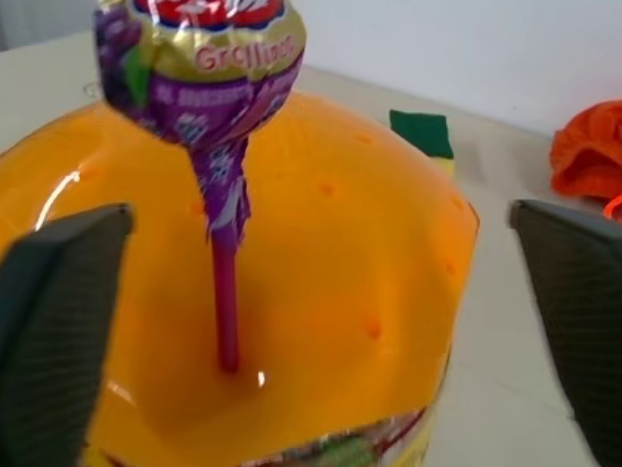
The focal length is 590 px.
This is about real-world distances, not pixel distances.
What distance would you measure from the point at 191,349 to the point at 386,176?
0.065m

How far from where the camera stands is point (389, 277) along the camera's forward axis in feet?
0.432

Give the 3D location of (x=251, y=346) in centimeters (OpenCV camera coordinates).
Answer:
(-1.2, 2.3, 12.0)

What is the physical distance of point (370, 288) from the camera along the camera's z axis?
0.129 metres

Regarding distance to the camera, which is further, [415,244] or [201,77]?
[415,244]

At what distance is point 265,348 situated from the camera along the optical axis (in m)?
0.121

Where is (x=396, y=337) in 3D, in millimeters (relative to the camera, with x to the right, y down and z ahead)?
(18, 22, 129)

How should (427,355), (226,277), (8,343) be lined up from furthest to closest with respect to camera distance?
(427,355)
(226,277)
(8,343)

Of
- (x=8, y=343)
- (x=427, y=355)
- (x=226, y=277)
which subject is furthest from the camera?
(x=427, y=355)

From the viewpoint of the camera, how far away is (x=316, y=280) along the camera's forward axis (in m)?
0.127

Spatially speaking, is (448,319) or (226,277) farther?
(448,319)

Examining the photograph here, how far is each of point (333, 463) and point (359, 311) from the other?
3.7 cm

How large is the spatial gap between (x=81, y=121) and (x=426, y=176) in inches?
3.87

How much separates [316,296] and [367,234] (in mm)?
20

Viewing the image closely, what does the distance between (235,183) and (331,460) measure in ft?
0.248

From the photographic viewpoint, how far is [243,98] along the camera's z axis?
69mm

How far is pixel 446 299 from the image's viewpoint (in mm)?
138

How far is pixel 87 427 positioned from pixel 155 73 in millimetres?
49

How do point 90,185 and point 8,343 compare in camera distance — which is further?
point 90,185

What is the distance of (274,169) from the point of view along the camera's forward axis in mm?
141

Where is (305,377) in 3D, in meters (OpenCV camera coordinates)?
(-0.001, 0.029, 0.123)

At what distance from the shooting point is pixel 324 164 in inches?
5.74

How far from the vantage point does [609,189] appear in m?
0.509
